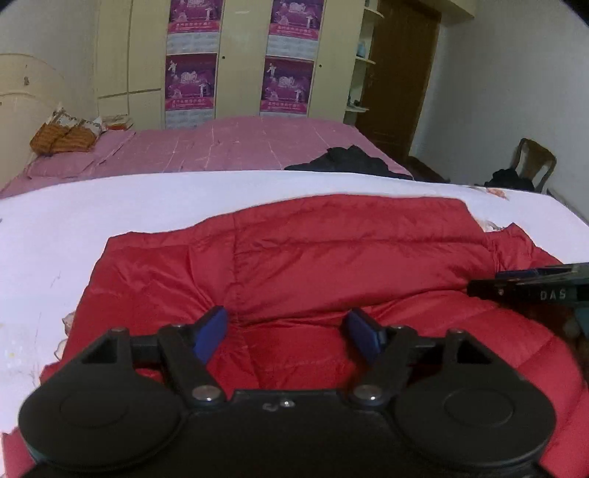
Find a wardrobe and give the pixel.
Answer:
(239, 55)

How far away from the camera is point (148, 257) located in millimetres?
145

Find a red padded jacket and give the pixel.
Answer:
[331,250]

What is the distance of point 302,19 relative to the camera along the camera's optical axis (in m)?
1.507

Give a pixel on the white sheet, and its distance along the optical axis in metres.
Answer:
[147, 199], 0.252 metres

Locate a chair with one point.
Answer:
(530, 162)

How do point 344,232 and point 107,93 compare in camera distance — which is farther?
point 107,93

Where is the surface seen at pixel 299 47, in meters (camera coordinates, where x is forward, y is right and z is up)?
(1.669, 0.079, 1.549)

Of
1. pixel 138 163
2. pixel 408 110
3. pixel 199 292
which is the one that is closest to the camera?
pixel 199 292

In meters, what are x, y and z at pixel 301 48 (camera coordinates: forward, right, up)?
(1.678, 0.094, 1.545)

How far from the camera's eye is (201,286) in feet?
0.453

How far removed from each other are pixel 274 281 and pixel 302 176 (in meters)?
0.218

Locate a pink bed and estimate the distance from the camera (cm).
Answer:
(239, 143), 117.4 cm

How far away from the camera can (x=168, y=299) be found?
5.17 inches

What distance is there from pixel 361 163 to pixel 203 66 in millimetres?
1553

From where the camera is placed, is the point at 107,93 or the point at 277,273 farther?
the point at 107,93

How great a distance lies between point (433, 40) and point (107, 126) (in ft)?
10.650

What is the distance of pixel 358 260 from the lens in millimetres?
157

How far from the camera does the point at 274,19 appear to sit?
4.863 feet

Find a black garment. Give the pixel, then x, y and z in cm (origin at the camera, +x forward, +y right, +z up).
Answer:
[350, 162], at (90.6, 21.3, 30.7)

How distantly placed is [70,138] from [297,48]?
1681 millimetres

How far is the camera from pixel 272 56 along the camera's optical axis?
168.7 centimetres

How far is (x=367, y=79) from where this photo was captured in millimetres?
2294
